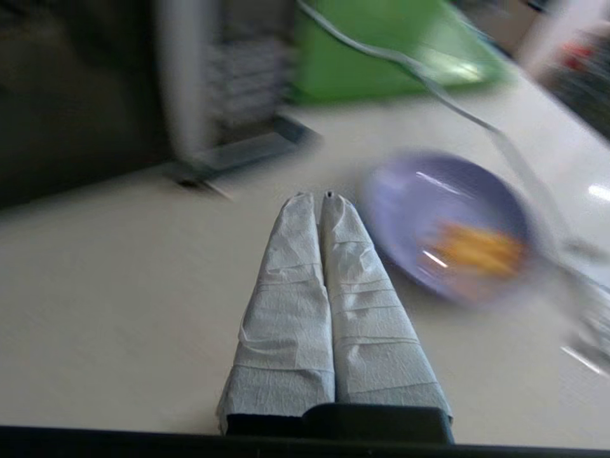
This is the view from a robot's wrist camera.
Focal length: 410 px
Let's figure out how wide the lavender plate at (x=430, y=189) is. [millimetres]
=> Around 194mm across.
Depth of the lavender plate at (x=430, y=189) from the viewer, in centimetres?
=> I'd estimate 49.7cm.
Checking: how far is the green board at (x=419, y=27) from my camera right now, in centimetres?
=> The depth is 69.4cm.
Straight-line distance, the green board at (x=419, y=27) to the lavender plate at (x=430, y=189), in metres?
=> roughly 0.361m
